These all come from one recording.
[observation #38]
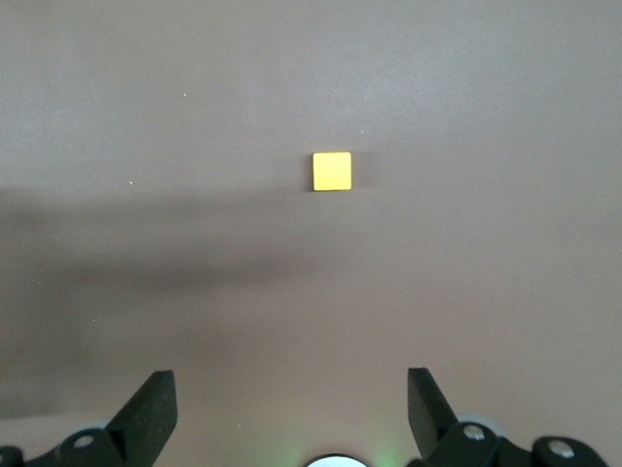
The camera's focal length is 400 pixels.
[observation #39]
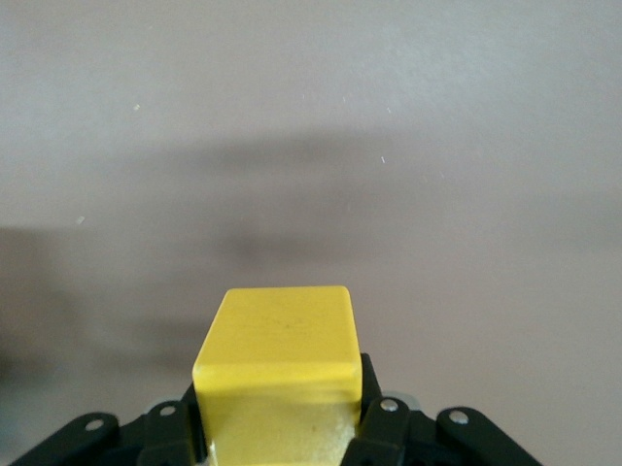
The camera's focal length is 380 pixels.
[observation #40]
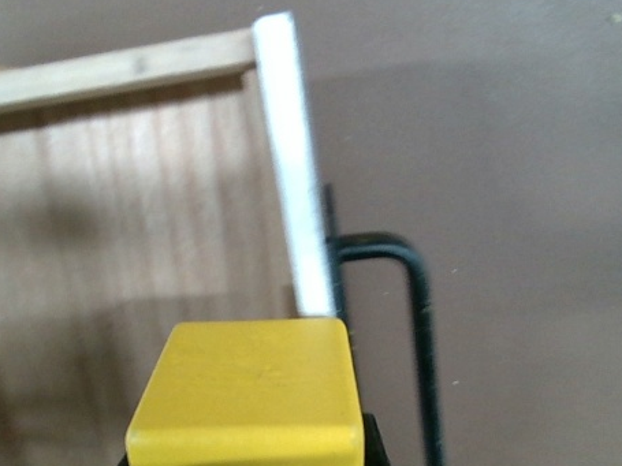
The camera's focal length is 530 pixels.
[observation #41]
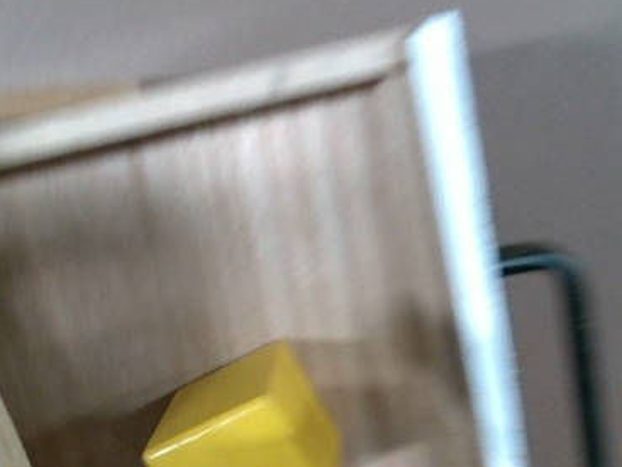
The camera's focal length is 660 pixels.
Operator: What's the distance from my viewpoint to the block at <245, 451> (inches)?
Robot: 8.2
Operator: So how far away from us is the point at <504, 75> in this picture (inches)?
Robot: 13.4
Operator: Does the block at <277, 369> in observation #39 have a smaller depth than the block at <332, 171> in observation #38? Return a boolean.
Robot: true
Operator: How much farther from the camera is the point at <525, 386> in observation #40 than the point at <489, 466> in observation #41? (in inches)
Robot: 5.9
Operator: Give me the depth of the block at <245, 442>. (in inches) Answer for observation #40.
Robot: 4.4
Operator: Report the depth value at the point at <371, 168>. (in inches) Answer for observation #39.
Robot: 14.4
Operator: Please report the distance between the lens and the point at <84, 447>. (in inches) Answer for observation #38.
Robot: 4.0
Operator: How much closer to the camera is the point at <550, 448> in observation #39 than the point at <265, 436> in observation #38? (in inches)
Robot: 10.0
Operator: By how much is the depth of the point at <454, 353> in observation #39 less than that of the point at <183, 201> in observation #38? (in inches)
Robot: 6.9
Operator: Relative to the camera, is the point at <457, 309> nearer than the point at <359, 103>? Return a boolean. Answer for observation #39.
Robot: false
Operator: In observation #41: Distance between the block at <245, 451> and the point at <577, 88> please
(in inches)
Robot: 9.9
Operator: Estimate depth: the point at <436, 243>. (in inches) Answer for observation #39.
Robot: 15.0
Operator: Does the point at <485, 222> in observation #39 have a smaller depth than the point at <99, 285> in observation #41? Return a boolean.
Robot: false
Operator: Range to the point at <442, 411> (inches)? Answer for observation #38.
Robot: 4.5
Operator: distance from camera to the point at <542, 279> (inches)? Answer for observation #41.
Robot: 14.3
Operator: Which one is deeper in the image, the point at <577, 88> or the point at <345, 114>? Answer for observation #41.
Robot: point at <577, 88>
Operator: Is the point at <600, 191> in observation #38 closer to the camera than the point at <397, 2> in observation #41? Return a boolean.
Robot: false
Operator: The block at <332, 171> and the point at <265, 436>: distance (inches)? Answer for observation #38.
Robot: 19.1
